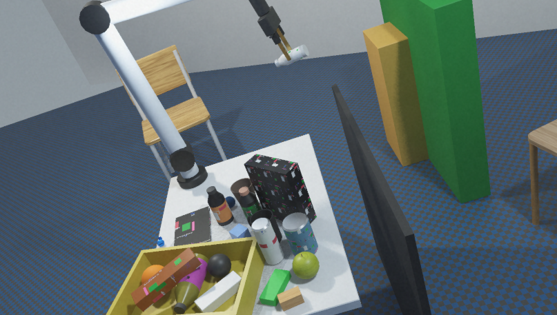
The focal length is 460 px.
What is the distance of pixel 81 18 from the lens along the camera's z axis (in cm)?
140.6

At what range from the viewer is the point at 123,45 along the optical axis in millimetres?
1504

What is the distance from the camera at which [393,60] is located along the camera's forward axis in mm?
2303

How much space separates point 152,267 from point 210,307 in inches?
8.87

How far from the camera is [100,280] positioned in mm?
2646

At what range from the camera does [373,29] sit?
2497 millimetres

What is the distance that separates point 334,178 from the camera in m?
2.755

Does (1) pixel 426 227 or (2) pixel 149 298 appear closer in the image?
(2) pixel 149 298

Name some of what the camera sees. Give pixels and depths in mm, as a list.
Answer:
- ball (219, 265): 1263 mm
- block (219, 293): 1215 mm
- can (267, 240): 1233 mm

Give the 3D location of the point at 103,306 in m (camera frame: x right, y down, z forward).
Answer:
(-0.924, 0.785, 2.454)

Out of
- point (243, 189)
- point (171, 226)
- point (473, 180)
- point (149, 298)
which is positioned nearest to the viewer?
point (149, 298)

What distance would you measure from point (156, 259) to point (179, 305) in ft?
0.785

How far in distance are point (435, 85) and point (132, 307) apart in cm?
152.0

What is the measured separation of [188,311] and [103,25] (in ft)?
2.930

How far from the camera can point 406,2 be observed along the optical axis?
208.0cm

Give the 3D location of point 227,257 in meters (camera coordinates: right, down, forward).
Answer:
(-0.142, 0.278, 1.292)

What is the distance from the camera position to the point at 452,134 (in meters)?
2.048

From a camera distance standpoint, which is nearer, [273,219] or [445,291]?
[273,219]
